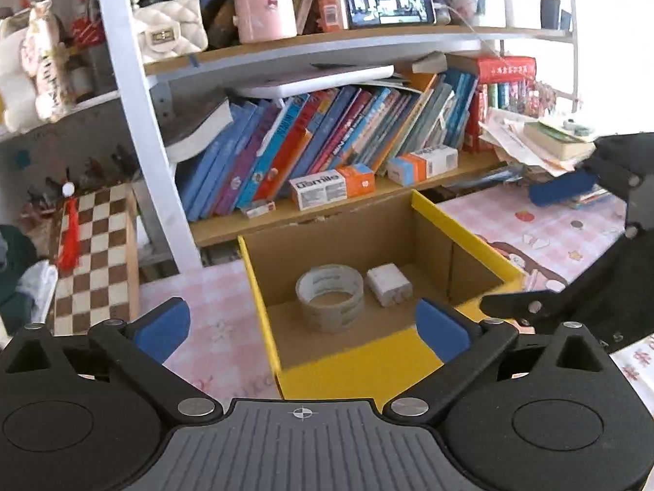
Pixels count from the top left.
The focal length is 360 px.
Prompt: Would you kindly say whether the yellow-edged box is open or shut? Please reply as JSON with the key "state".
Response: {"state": "open"}

Prompt: Which is closest to the camera between the small white block @ [388, 284] and the bookshelf @ [352, 37]?
Response: the small white block

Prompt: width of the small white block @ [388, 284]?
Response: 1.8in

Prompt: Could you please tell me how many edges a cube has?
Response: Twelve edges

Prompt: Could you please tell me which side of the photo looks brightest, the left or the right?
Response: The right side

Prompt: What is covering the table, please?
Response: A pink and white checked tablecloth

